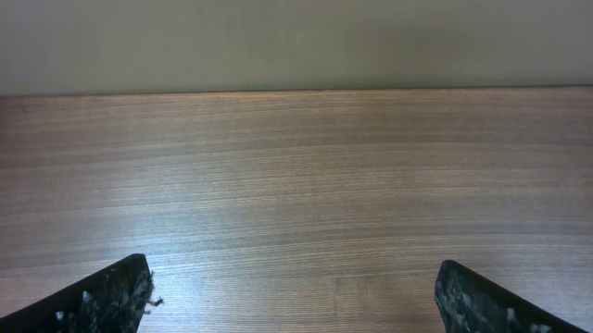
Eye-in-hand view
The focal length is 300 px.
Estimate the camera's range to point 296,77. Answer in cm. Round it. 47 centimeters
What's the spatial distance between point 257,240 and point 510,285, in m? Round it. 0.32 meters
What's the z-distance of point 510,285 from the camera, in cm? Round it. 36 centimeters
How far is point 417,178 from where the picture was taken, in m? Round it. 0.42 meters
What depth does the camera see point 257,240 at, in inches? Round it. 15 inches
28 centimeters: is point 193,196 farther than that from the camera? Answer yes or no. yes
